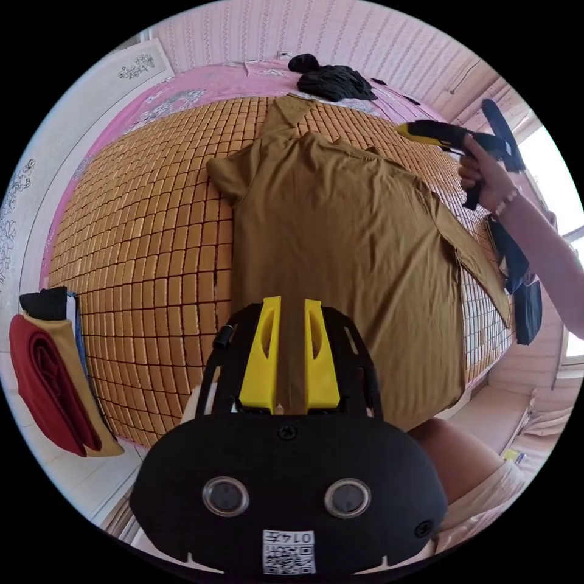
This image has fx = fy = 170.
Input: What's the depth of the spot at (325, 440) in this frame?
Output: approximately 43 millimetres
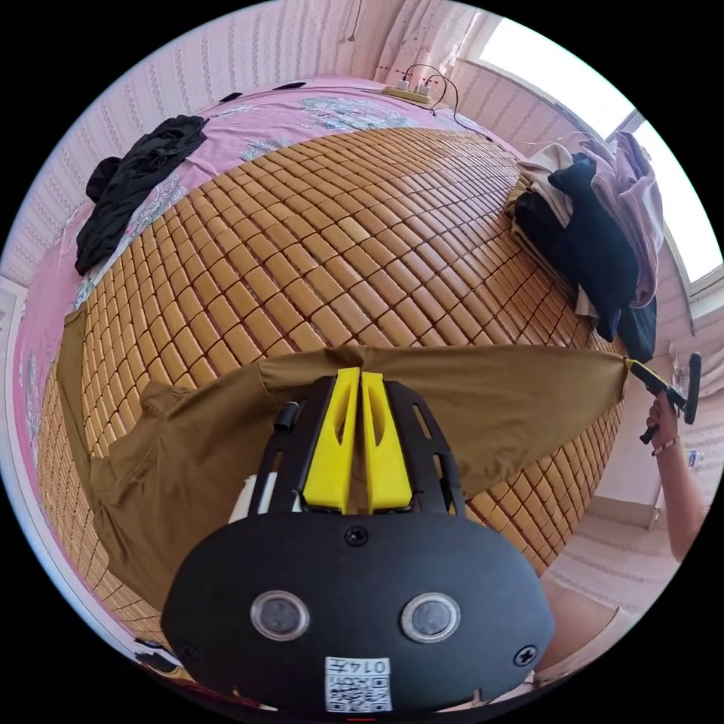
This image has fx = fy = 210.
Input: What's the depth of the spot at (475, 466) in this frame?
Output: approximately 210 millimetres
